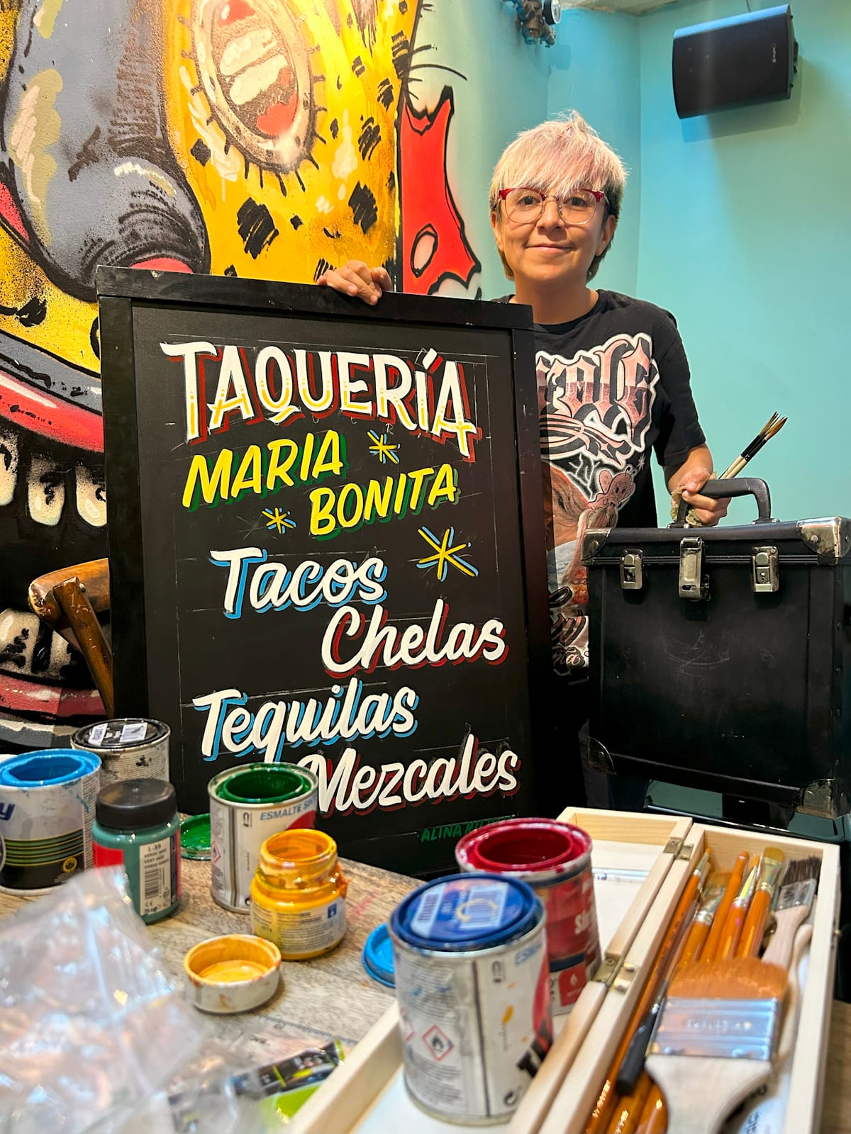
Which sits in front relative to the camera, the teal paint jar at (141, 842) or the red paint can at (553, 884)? The red paint can
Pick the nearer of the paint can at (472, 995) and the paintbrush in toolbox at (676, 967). The paint can
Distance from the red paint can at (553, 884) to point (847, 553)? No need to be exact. 53 cm
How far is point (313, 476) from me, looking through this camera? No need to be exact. 94 cm
